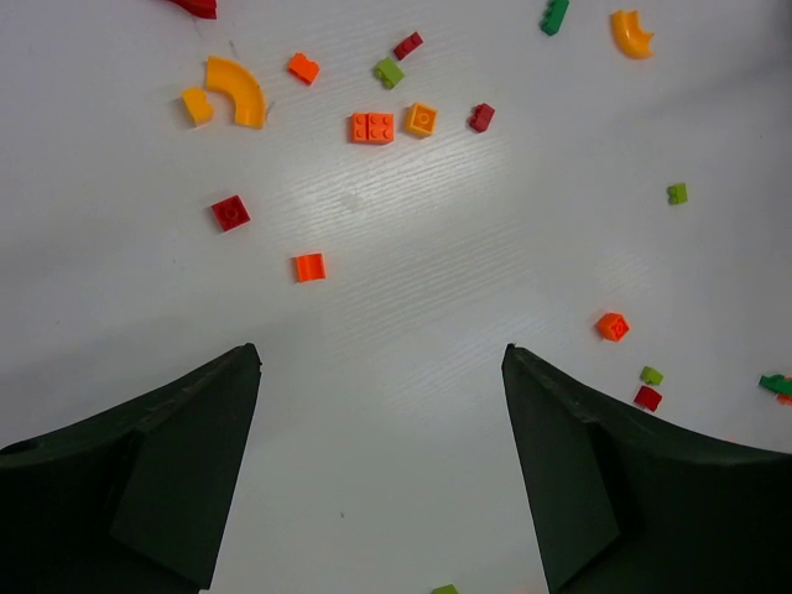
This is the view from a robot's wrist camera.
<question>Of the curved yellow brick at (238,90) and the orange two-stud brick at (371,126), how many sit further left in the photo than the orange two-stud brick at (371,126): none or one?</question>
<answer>One.</answer>
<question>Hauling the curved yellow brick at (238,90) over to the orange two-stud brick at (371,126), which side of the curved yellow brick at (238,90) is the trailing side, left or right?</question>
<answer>Left.</answer>
